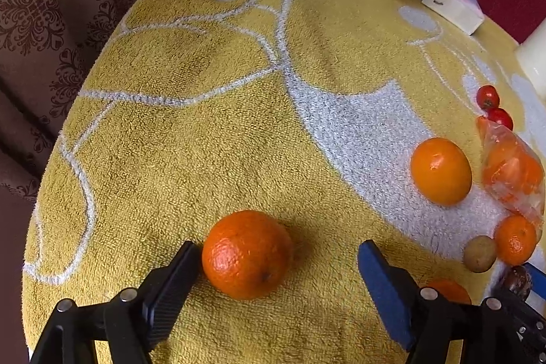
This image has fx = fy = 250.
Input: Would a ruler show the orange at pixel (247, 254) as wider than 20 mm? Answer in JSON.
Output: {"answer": true}
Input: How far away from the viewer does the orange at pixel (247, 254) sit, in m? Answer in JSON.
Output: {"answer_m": 0.090}
